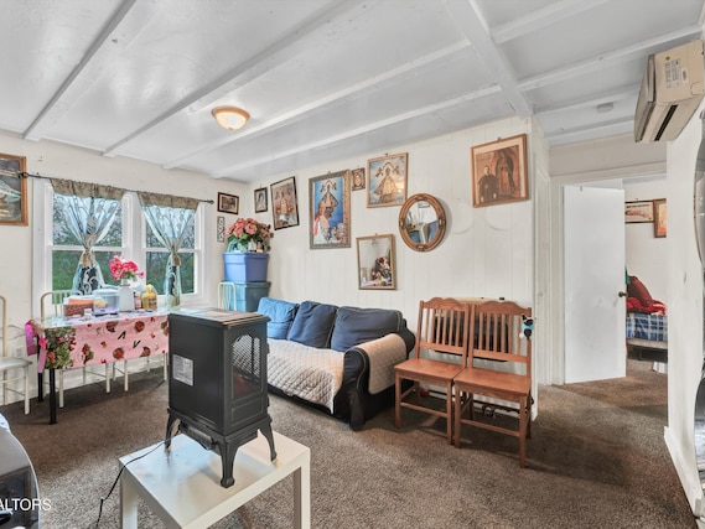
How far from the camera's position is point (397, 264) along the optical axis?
3417 millimetres

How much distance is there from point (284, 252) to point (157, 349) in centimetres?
180

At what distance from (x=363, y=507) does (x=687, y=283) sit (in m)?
2.10

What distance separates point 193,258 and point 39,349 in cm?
192

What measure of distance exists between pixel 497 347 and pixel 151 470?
235 centimetres

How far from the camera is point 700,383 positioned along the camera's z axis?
1523mm

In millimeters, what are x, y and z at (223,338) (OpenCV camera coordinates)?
(-459, 263, 1205)

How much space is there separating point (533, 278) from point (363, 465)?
1859 millimetres

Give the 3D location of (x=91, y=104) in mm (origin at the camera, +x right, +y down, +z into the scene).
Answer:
(-1911, -1166, 2434)

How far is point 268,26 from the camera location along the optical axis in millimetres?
1686

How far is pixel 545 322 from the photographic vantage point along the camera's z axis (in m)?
3.43

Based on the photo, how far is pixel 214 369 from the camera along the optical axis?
4.06 feet

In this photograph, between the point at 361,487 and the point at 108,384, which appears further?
the point at 108,384

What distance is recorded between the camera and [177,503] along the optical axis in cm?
114

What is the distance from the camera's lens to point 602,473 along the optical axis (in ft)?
6.85

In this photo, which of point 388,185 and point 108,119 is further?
point 388,185

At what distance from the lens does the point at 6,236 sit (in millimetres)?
2912

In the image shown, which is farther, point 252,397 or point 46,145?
point 46,145

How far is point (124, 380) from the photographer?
3.43 metres

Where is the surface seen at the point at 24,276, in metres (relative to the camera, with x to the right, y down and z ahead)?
(-3.00, 0.11, 3.01)

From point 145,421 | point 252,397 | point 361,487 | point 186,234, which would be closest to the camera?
point 252,397

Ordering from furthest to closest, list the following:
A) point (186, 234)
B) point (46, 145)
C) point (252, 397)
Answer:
point (186, 234) > point (46, 145) > point (252, 397)

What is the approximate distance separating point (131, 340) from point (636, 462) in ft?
12.5
